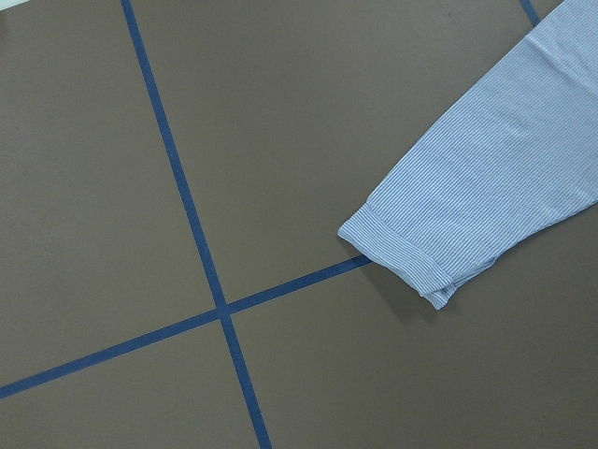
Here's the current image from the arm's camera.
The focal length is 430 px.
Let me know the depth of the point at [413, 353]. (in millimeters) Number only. 385
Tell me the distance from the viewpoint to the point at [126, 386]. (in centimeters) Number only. 38.8
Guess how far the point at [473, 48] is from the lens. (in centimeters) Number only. 44.5
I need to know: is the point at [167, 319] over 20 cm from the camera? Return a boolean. True
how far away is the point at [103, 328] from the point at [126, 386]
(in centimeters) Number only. 5.7
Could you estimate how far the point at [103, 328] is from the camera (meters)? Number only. 0.399
